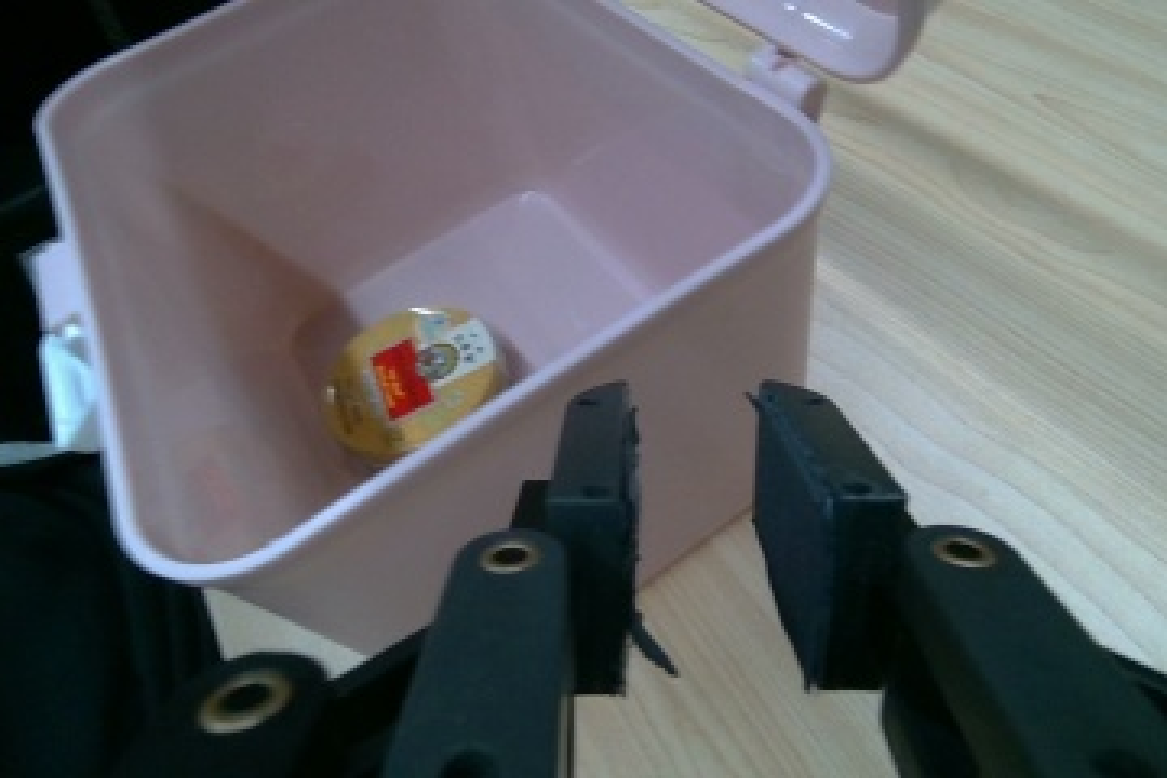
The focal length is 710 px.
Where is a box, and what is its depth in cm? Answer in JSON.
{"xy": [332, 163], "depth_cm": 29.2}
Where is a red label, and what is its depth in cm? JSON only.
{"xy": [403, 387], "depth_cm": 26.7}
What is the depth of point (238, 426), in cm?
20.6
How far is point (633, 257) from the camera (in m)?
0.30
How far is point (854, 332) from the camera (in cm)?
27.5
